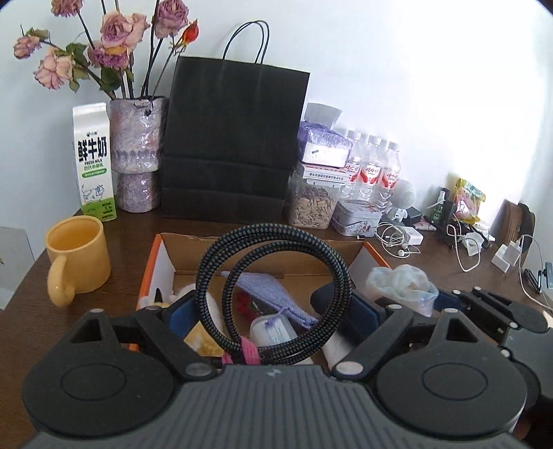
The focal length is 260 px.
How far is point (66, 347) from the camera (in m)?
0.053
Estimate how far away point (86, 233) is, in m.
0.319
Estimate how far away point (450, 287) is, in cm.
46.9
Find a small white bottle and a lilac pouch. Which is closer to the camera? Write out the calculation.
Small white bottle: pixel (273, 332), depth ≈ 23.5 cm
Lilac pouch: pixel (273, 294), depth ≈ 30.9 cm
Depths: 23.5 < 30.9
Answer: small white bottle
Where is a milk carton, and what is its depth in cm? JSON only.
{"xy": [93, 162], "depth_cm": 37.9}
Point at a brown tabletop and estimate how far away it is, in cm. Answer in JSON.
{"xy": [138, 228], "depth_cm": 45.9}
